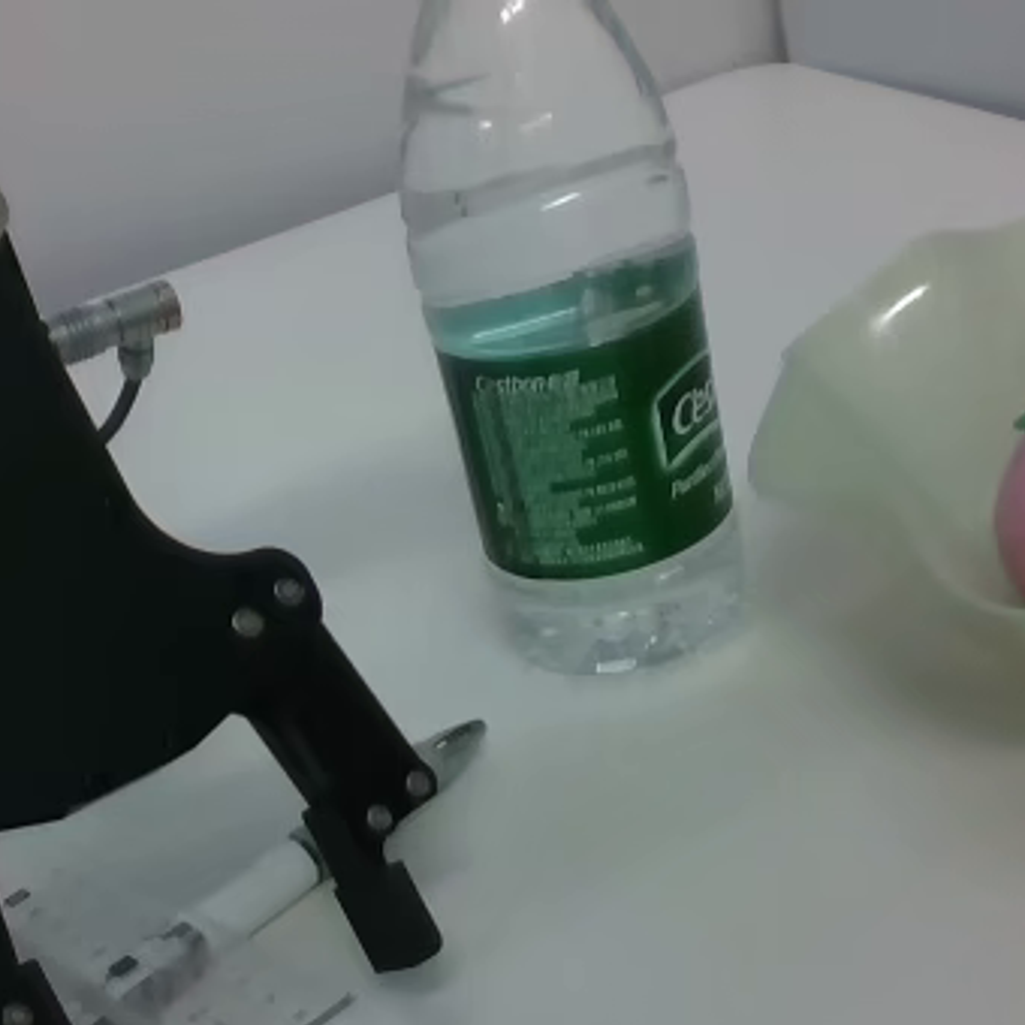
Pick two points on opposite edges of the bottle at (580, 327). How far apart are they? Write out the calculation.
Real span ≈ 5.8 cm
Edges: (434, 350), (703, 309)
Span in the image = sqrt((703 - 434)^2 + (350 - 309)^2) = 272 px
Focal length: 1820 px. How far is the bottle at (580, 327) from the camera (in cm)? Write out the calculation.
Distance = focal length * real span / span in the image = 1820 * 5.8 / 272 = 38.8 cm
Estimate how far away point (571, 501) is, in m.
0.398
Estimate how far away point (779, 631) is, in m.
0.425
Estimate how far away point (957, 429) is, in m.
0.442
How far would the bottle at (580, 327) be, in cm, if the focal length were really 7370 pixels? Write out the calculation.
Distance = focal length * real span / span in the image = 7370 * 5.8 / 272 = 157.2 cm
